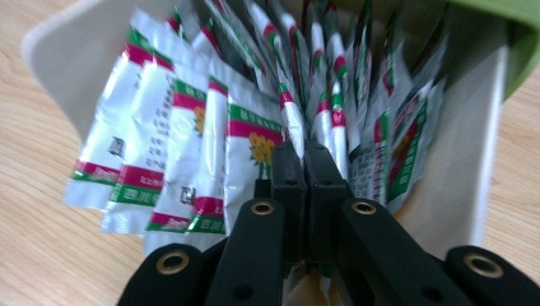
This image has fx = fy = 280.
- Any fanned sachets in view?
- yes
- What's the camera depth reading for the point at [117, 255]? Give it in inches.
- About 6.2 in from the camera.
